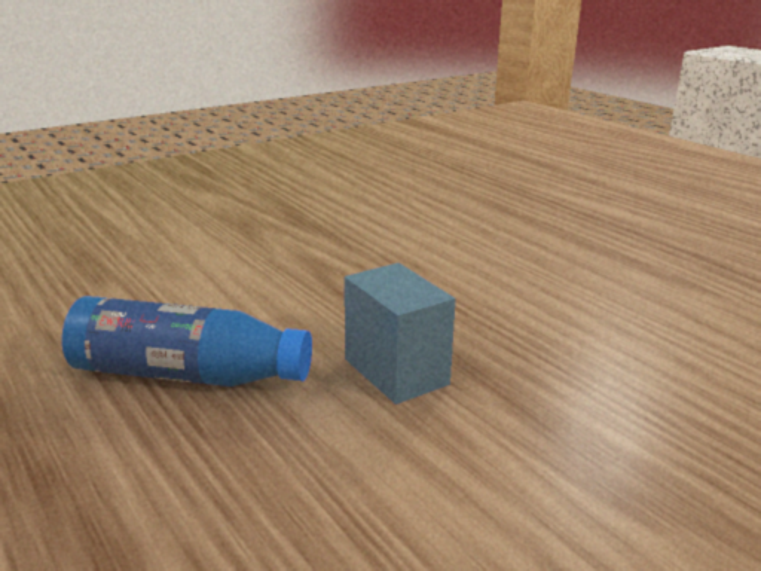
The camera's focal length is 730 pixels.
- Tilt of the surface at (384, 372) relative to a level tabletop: 90°
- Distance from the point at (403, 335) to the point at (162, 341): 14 centimeters
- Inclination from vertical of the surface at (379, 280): 90°
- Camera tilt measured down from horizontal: 26°
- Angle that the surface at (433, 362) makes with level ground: 90°
